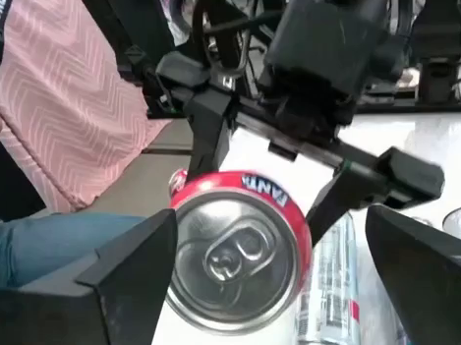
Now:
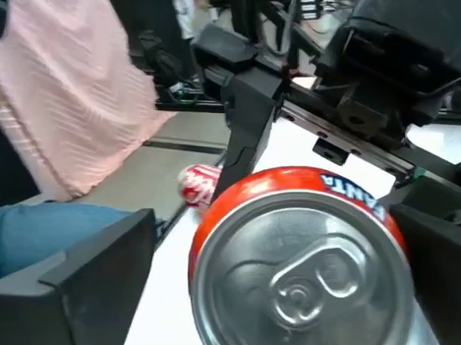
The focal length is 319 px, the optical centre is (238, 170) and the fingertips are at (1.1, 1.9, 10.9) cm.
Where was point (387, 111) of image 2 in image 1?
[313, 118]
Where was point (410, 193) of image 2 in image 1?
[336, 181]
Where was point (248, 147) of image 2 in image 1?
[207, 154]
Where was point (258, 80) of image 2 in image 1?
[211, 99]
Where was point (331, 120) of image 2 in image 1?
[276, 126]
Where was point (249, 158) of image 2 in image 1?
[209, 163]
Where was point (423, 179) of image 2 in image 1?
[346, 169]
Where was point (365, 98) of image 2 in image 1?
[295, 109]
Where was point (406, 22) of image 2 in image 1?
[304, 58]
